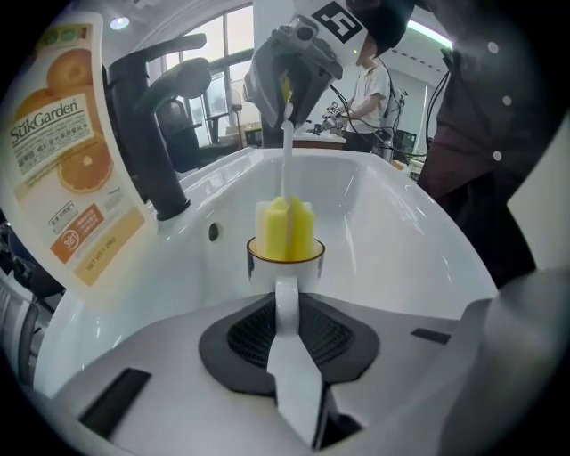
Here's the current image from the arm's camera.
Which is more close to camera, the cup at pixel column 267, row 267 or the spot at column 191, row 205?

The cup at pixel column 267, row 267.

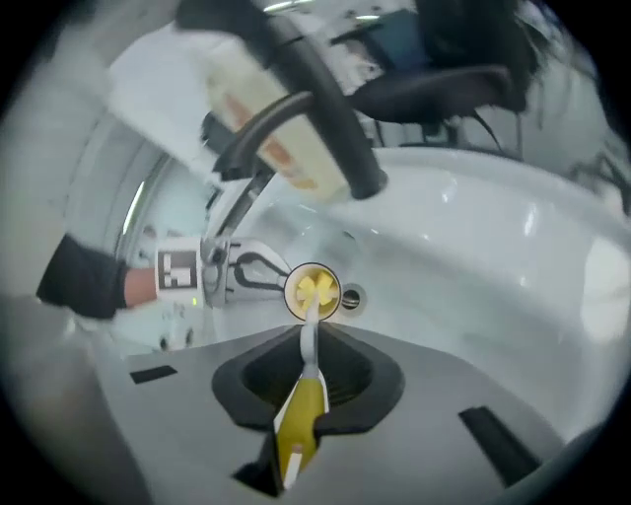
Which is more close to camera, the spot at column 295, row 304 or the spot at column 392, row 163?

The spot at column 392, row 163.

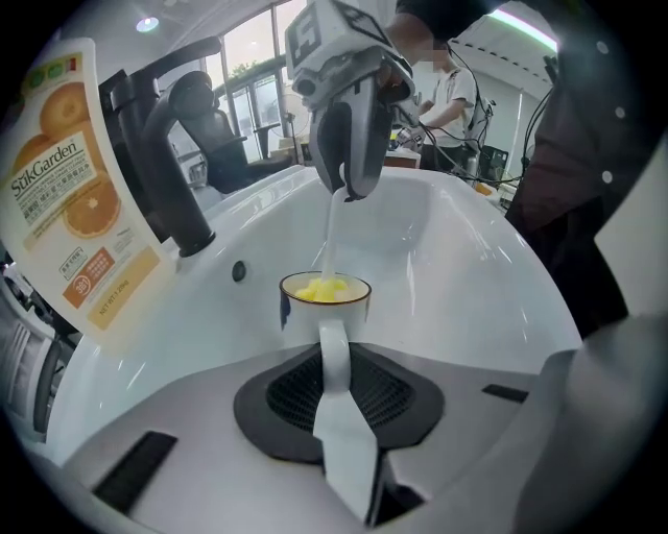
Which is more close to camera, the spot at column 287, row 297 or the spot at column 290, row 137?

The spot at column 287, row 297.

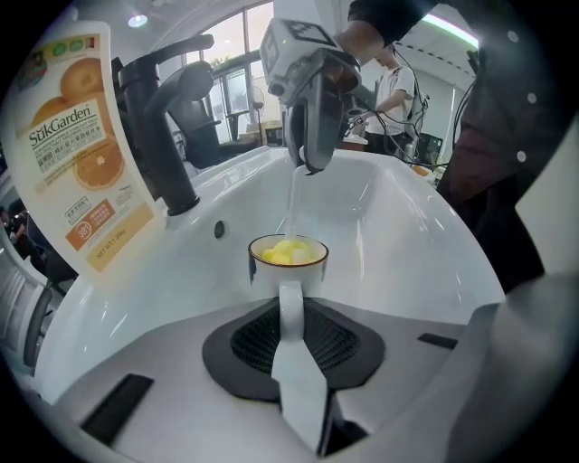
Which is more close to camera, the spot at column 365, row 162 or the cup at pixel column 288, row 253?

The cup at pixel column 288, row 253.

